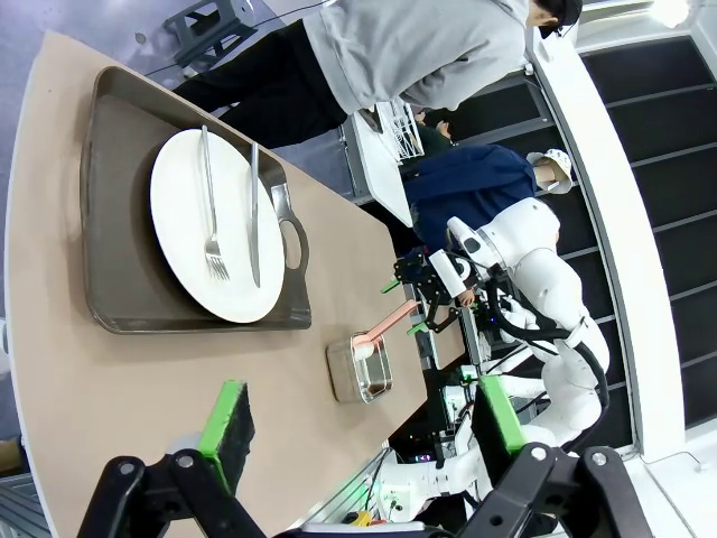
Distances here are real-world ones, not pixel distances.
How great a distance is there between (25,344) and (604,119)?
4560mm

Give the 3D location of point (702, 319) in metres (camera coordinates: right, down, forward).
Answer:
(3.512, 0.455, 3.055)

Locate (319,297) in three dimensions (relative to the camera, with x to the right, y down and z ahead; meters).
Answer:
(-0.070, 0.041, 0.744)

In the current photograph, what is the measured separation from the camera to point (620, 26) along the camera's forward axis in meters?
3.20

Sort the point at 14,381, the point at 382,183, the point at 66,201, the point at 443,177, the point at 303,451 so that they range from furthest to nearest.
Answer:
the point at 443,177, the point at 382,183, the point at 303,451, the point at 66,201, the point at 14,381

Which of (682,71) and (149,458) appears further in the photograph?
(682,71)

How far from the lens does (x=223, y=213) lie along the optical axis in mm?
503

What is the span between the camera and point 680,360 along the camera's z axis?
3160mm

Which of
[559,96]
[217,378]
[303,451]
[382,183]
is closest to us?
[217,378]

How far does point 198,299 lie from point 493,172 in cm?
172.7

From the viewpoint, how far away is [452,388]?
222.8cm

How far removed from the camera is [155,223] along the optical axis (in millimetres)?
374

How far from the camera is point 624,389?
3548 millimetres

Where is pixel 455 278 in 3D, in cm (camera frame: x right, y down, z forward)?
(15.9, 0.5, 65.0)

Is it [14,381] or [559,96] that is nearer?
[14,381]

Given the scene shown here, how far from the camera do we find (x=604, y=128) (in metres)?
3.45

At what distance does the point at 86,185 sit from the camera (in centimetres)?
31.5

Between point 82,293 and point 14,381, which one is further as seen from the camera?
point 82,293

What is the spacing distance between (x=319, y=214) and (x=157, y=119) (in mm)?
442

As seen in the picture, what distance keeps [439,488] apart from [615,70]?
4437mm

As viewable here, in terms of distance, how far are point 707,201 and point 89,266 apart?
186.25 inches

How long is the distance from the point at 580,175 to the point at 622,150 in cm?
53.9

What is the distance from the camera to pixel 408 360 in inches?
45.73
